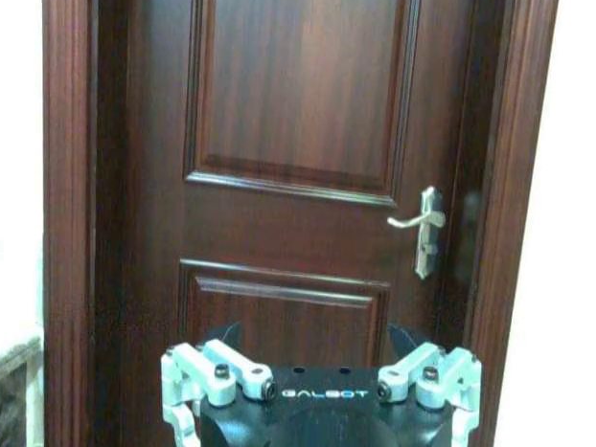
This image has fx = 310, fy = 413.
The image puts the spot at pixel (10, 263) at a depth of 516 millimetres.
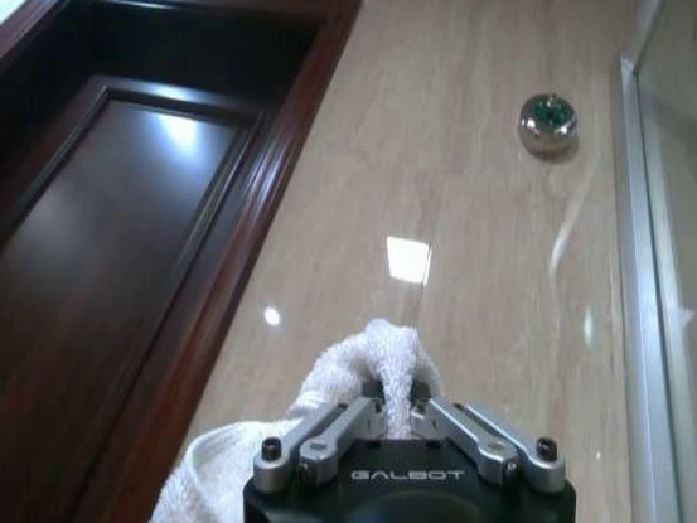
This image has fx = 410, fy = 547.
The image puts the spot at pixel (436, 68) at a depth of 771 millimetres.
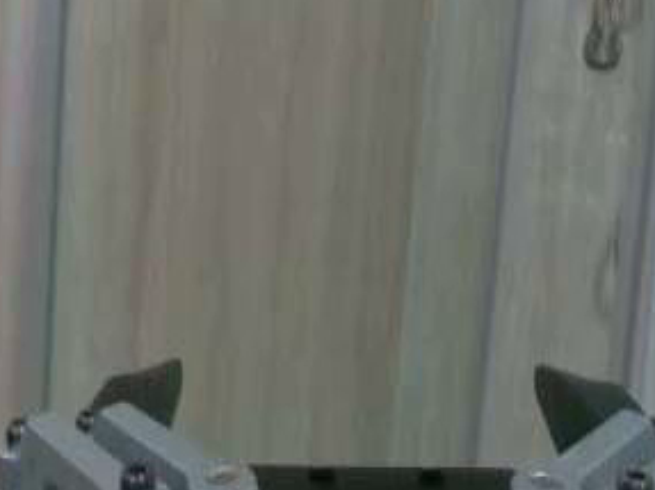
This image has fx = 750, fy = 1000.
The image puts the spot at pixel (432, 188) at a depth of 1221 millimetres.
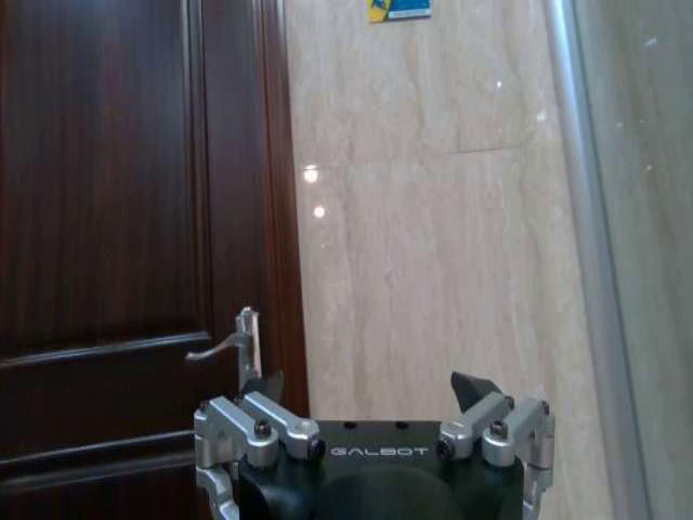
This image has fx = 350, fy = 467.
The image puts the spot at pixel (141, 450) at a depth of 637 millimetres.
